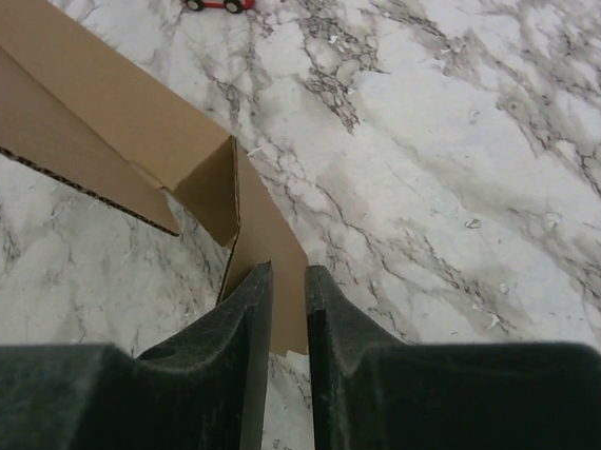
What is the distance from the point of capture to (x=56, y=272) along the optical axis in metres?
0.29

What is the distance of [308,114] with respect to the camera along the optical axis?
304 mm

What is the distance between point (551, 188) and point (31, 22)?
290 millimetres

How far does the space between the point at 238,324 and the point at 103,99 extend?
0.378 feet

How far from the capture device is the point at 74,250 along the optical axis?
0.30 m

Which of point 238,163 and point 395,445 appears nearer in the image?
point 395,445

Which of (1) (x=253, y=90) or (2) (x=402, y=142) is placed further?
(1) (x=253, y=90)

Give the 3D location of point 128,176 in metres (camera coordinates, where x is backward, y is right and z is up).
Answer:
(-0.137, -0.057, 0.016)

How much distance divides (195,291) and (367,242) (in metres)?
0.11

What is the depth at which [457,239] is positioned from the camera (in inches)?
9.77

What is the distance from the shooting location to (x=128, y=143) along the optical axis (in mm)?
148

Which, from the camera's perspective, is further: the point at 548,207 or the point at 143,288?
the point at 143,288

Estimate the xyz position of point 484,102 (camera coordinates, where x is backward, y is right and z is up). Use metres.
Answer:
(-0.280, 0.126, 0.084)

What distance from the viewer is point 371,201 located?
268 millimetres

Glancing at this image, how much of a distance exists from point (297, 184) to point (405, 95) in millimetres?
102

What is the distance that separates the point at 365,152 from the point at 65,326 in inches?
9.13

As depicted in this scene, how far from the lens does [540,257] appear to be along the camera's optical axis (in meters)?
0.23

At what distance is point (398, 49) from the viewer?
0.31 meters

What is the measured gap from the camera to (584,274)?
0.23m

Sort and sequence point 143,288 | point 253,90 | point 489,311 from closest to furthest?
point 489,311, point 143,288, point 253,90

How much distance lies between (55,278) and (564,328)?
0.32m

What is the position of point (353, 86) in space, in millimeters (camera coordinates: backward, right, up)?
(-306, 40, 103)

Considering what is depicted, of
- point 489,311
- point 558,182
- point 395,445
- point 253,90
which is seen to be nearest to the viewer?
point 395,445
